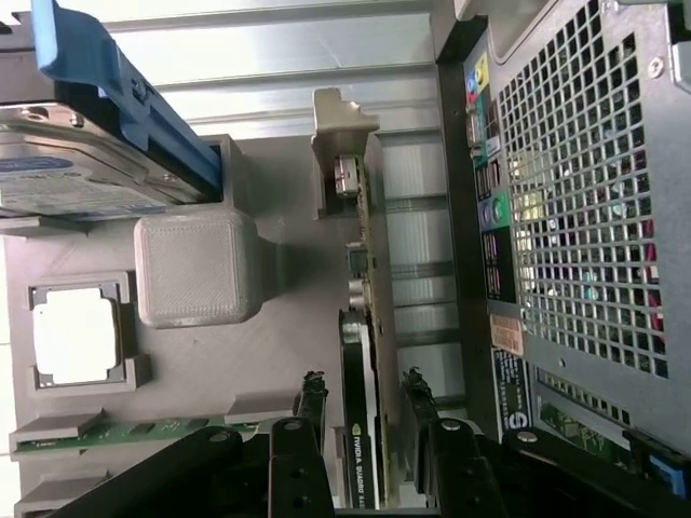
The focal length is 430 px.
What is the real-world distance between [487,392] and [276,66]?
0.225 m

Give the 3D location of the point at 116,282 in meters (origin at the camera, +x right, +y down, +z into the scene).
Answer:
(-0.125, 0.010, 0.231)

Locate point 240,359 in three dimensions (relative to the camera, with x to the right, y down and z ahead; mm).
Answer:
(-59, 55, 242)

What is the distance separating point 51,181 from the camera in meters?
0.150

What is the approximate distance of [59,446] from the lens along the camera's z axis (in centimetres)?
21.3

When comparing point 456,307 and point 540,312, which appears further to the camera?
point 456,307

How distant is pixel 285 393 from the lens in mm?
242

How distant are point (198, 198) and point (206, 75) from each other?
0.317 ft

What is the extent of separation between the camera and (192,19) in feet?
0.828

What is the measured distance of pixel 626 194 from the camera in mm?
120

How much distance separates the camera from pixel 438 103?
0.241m

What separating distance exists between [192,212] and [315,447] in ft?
0.207

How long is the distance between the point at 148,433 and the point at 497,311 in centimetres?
19.5

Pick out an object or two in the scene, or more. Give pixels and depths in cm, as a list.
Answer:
- gpu (361, 312): 17.4 cm

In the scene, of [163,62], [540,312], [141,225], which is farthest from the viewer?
[163,62]

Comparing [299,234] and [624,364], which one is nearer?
[624,364]

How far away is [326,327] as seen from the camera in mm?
244

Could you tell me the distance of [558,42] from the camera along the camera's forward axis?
146 millimetres
